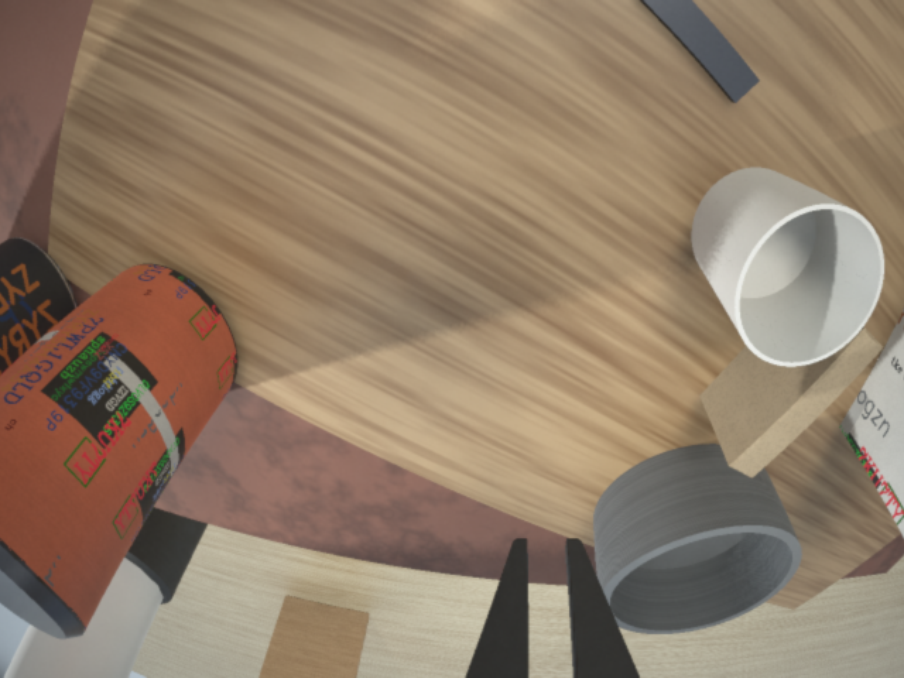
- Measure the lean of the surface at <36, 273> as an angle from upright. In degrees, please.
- About 0°.
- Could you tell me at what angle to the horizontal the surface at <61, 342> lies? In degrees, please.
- About 90°.
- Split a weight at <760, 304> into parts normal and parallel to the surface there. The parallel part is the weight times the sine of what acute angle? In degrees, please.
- About 86°.
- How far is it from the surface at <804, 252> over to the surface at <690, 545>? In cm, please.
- About 15.1 cm.
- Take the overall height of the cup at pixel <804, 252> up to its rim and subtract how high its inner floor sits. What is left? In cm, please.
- About 3.5 cm.
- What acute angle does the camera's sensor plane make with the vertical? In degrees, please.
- About 57°.
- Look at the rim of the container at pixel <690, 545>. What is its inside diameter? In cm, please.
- About 7.9 cm.
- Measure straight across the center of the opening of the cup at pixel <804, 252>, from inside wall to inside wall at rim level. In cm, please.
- About 4.4 cm.
